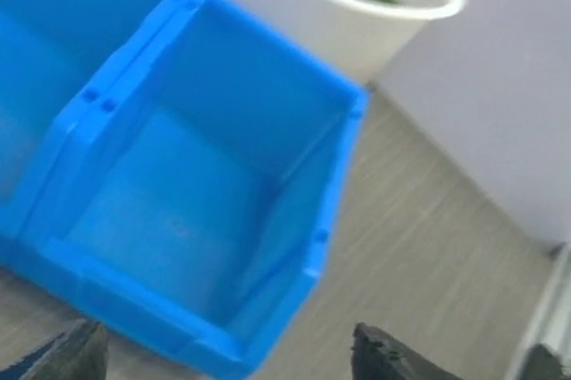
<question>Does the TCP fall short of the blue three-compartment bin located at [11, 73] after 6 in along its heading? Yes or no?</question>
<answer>Yes.</answer>
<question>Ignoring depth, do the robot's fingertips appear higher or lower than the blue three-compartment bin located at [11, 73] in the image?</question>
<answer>Lower.</answer>
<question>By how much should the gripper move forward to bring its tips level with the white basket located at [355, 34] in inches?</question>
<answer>15.0 in.</answer>
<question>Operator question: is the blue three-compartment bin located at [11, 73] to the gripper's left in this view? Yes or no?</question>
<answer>Yes.</answer>
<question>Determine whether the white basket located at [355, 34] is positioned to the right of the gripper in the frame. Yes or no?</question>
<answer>Yes.</answer>
